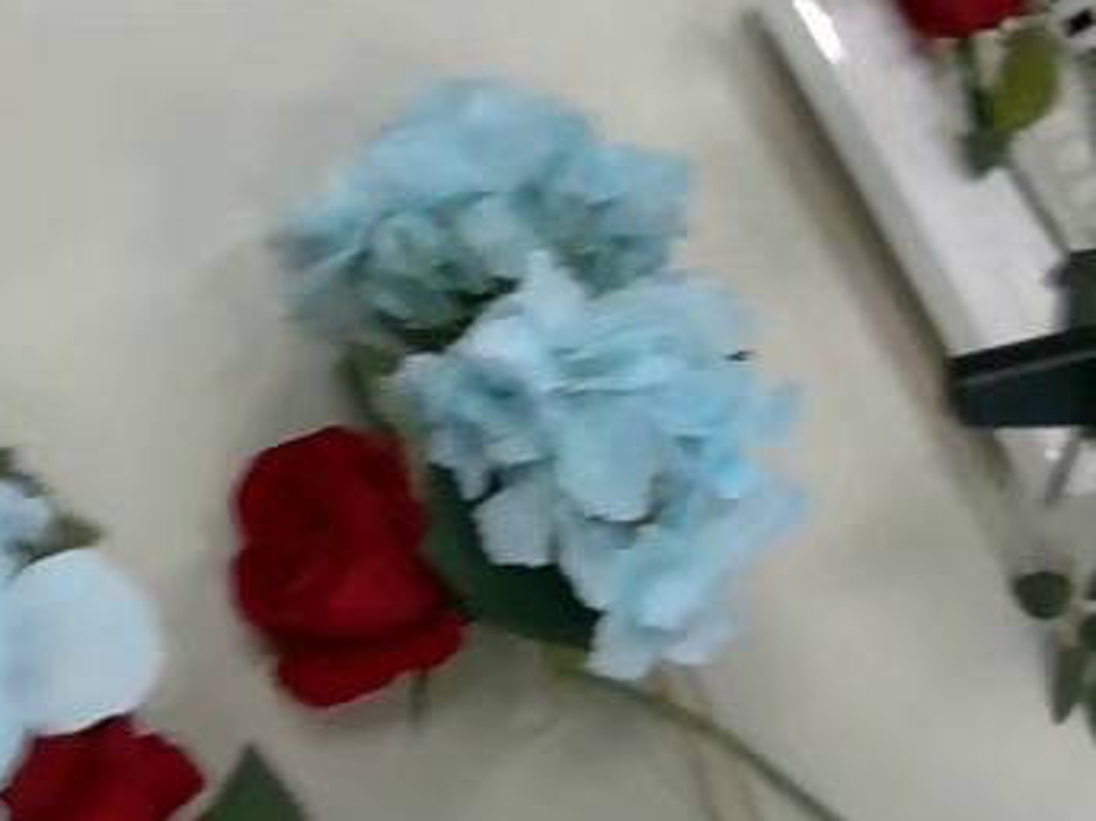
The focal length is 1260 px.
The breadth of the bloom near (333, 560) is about 6.2 cm.
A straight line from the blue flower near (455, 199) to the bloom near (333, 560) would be 13.3 cm long.
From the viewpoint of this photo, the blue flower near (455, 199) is 41.0 cm away.
